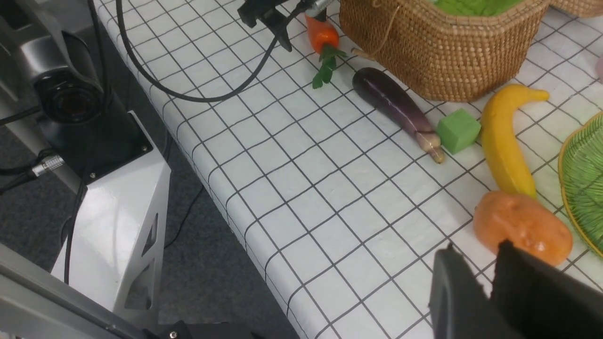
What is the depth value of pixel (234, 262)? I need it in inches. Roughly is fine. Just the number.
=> 52
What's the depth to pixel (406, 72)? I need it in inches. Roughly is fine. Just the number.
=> 23
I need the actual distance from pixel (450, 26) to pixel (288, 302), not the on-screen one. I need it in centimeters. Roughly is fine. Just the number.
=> 35
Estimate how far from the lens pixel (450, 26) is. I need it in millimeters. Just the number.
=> 473
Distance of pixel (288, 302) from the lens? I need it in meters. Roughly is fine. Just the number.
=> 0.45
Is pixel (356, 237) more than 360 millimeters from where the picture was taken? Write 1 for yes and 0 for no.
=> 1
